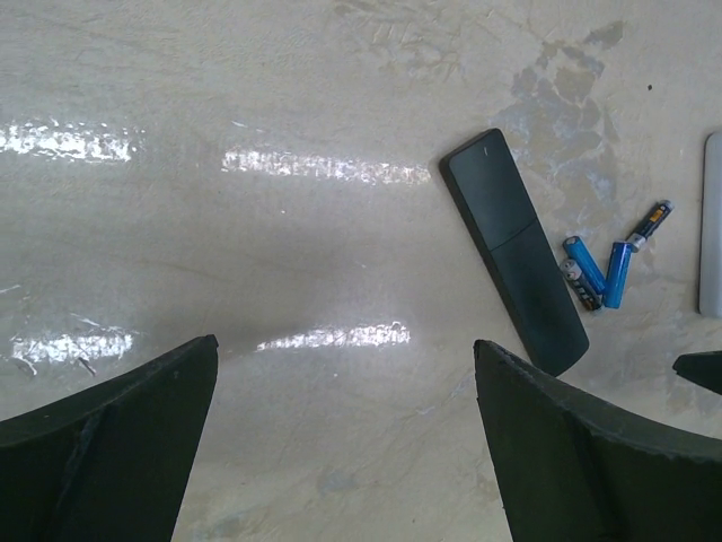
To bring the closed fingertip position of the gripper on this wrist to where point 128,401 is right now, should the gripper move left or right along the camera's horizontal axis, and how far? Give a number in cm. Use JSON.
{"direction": "left", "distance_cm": 4.3}

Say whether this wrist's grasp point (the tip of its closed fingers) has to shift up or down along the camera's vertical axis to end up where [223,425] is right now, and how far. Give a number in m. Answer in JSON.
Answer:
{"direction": "down", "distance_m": 0.048}

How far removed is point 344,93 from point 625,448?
0.626 feet

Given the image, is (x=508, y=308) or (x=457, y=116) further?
(x=508, y=308)

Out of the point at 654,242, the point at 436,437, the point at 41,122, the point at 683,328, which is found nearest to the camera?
the point at 41,122

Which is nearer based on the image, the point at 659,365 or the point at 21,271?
the point at 21,271

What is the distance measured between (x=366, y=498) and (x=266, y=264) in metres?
0.142

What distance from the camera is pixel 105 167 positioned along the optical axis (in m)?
0.179

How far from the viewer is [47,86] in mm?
168

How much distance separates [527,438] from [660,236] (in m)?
0.268

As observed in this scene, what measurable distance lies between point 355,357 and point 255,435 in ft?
0.205

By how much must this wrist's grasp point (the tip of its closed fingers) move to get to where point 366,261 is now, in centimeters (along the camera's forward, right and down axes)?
(7.7, 0.7, -3.1)

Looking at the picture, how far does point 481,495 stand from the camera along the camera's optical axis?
274 mm

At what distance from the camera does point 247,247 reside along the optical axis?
0.203 metres

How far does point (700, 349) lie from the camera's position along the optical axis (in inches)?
13.11

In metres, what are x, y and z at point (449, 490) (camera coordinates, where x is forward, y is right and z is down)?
(0.264, 0.049, 0.131)

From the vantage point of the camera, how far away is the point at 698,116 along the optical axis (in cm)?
29.9

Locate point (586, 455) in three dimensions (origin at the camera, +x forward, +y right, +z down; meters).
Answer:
(0.074, 0.037, 0.031)

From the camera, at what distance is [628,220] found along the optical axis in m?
0.288

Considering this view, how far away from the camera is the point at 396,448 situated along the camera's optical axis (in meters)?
0.247

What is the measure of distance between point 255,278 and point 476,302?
0.410 ft

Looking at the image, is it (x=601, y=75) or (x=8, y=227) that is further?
(x=601, y=75)

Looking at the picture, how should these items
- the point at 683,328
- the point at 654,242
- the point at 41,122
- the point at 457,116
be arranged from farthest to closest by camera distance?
the point at 683,328 → the point at 654,242 → the point at 457,116 → the point at 41,122

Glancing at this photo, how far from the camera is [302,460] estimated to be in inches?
8.94

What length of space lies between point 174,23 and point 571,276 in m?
0.246

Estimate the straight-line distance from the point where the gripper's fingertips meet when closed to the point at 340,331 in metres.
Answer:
0.077

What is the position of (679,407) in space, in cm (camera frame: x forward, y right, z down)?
(33.4, 23.9, 10.2)
